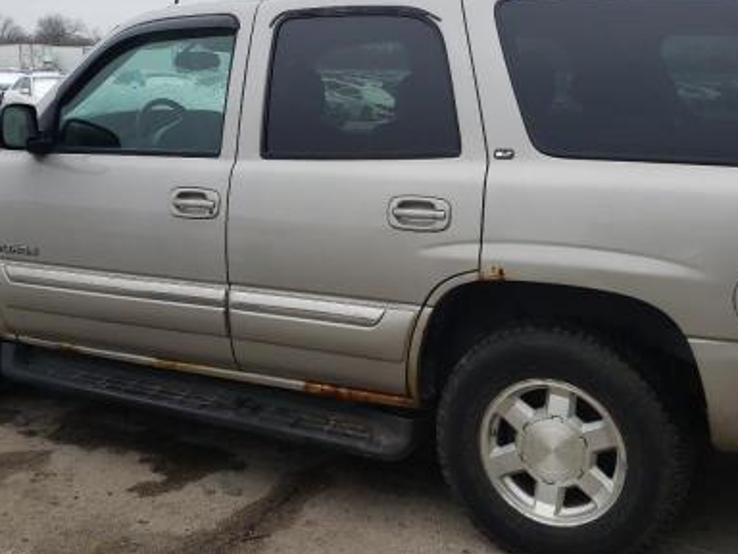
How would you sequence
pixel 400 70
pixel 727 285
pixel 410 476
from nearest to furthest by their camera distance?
pixel 727 285 → pixel 400 70 → pixel 410 476

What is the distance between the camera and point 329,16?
340cm

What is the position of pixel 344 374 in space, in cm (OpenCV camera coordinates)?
(-8, 34, 337)

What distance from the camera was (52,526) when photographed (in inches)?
135

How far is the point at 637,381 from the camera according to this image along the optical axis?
2.83m

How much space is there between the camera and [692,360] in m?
2.76

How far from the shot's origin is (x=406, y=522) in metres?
3.43

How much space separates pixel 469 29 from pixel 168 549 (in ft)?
6.59

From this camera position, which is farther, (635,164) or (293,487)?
(293,487)

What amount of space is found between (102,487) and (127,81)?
1617 mm

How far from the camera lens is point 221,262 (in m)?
3.47

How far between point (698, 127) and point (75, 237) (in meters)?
2.42

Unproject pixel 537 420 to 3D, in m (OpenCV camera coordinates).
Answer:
(0.54, 0.46, 3.02)

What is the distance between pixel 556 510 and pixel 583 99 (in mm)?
1315

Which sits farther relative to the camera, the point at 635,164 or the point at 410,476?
the point at 410,476

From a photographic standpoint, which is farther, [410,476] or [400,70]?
[410,476]

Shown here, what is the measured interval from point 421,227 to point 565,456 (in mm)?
857

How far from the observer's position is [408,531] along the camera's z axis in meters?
3.36

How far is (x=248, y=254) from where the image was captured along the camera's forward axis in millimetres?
3406

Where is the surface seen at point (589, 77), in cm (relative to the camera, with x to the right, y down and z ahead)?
(69, -62, 294)

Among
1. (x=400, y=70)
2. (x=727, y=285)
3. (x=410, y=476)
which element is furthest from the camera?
(x=410, y=476)

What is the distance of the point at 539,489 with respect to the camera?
308cm

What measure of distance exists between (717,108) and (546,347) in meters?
0.88
